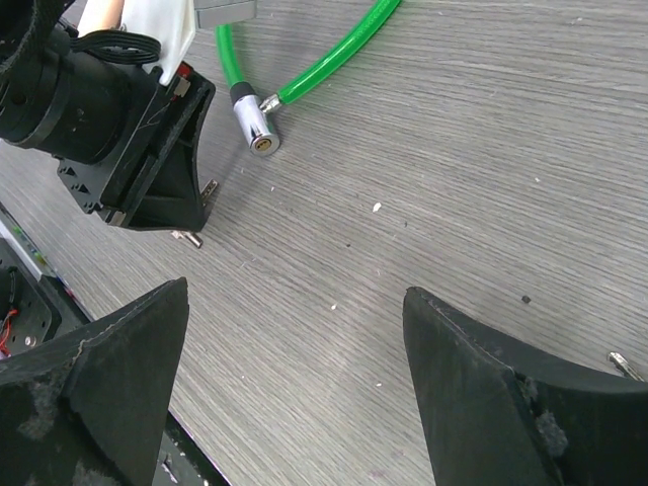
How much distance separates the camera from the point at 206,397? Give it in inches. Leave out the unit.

11.3

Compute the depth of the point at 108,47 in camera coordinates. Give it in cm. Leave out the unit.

21.9

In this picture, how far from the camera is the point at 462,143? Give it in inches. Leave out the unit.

9.2

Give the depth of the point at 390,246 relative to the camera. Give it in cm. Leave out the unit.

24.3

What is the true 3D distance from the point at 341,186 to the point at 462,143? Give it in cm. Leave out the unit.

7.3

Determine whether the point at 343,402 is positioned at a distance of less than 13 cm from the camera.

no

